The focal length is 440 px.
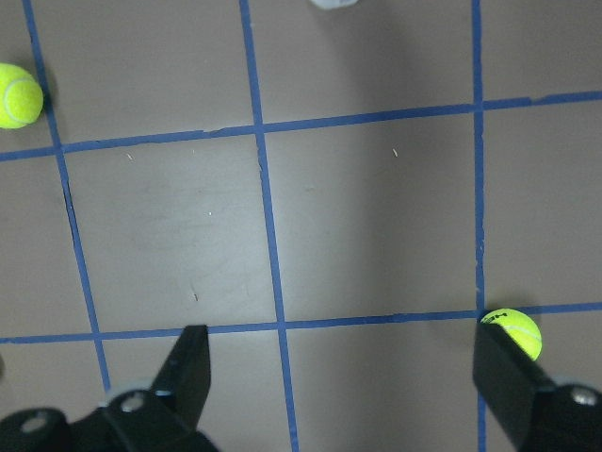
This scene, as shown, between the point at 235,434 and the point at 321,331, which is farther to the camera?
the point at 235,434

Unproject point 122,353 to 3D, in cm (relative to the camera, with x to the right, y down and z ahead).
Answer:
(-23.1, 16.4, 57.4)

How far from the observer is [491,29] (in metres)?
0.451

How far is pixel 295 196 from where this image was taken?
50.9 centimetres

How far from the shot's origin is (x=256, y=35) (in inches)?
18.57

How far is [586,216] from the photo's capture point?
19.13 inches

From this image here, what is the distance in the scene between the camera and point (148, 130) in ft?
1.657

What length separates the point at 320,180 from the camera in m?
0.502

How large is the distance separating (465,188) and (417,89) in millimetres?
122

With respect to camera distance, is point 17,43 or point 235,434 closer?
point 17,43

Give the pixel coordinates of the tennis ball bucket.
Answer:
(333, 4)

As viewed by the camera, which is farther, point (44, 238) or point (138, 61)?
point (44, 238)

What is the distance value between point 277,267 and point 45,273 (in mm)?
293

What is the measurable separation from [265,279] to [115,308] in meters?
0.196

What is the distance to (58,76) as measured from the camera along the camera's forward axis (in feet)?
1.637

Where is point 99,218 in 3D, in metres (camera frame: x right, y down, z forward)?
(-0.242, -0.009, 0.535)

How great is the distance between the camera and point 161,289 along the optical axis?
54.9 cm

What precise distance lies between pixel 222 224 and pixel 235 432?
284 millimetres
